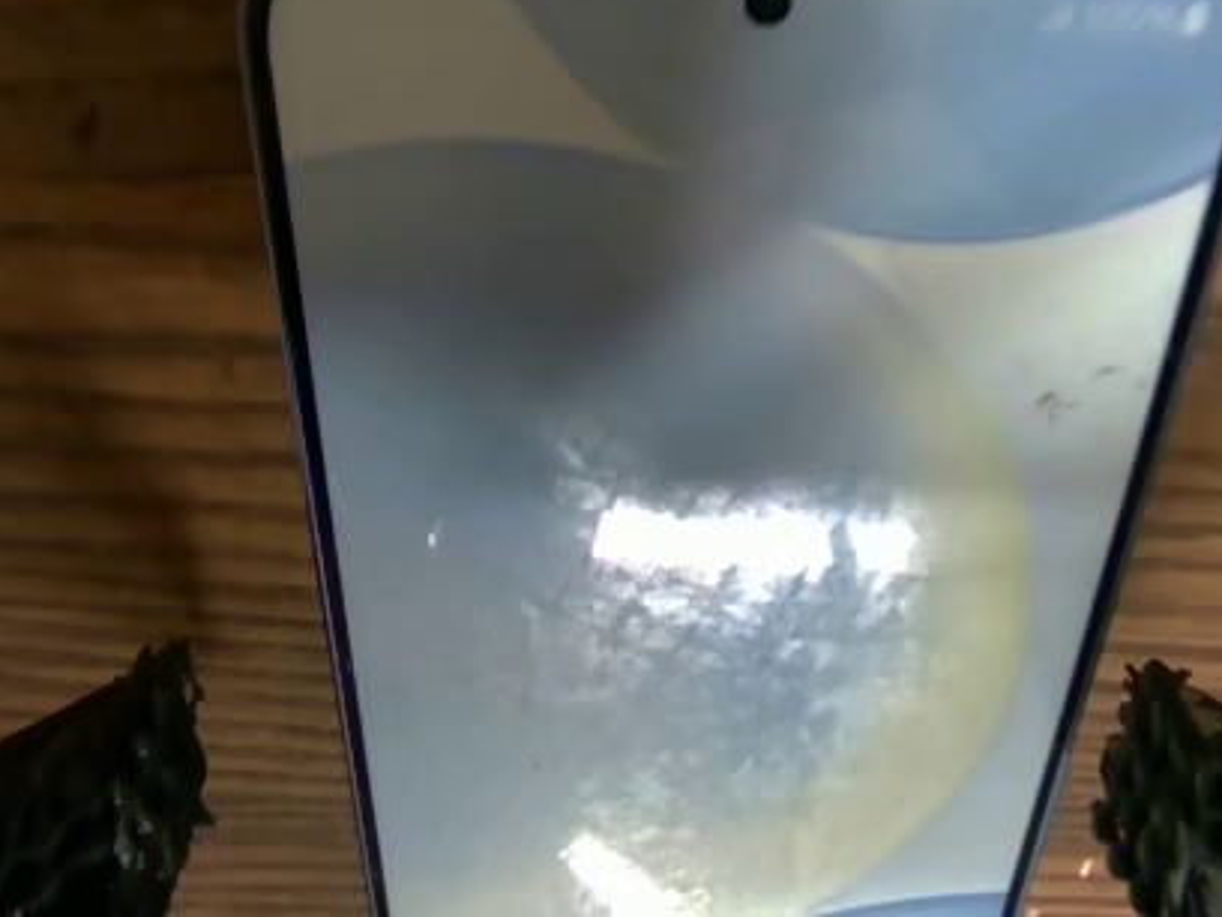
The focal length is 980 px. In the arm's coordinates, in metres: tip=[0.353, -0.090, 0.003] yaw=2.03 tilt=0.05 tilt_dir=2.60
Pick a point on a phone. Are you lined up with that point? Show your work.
Phone: pixel (747, 196)
Spot straight below the gripper: (655, 657)
Gap right in the picture ≈ 0.007 m
Gap up in the picture ≈ 0.051 m
Picture right, in the arm's axes = (cos(yaw), sin(yaw)) = (cos(2.03), sin(2.03)) = (-0.443, 0.896)
Picture up, in the arm's axes = (-sin(yaw), cos(yaw)) = (-0.896, -0.443)
Move = gap right × picture right + gap up × picture up = 0.007 × (-0.443, 0.896) + 0.051 × (-0.896, -0.443) = (-0.049, -0.016) m
Goal = tip + move = (0.353, -0.090) + (-0.049, -0.016) = (0.304, -0.106) m
Length of the move = √((-0.049)² + (-0.016)²) = 0.052 m
Lined up (within 0.02 m)? 0.052 ≥ 0.02, so no
